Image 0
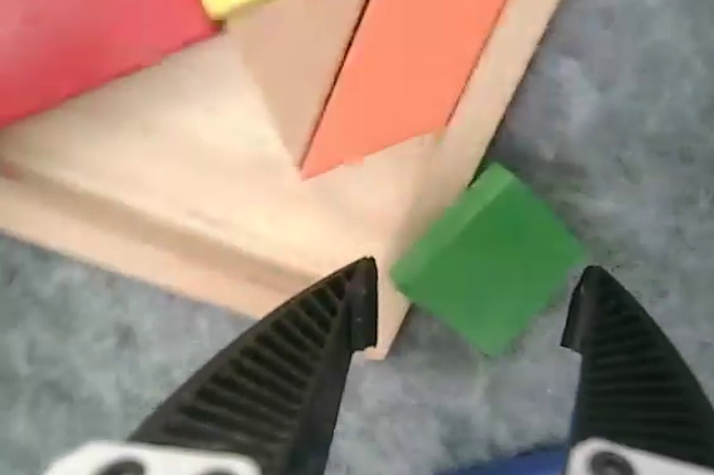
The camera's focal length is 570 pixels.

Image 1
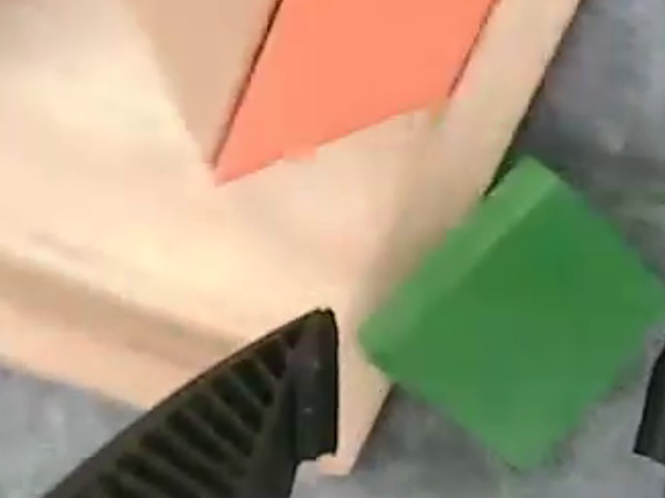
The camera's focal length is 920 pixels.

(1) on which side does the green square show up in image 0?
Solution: Right.
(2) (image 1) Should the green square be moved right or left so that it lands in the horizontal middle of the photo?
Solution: Left.
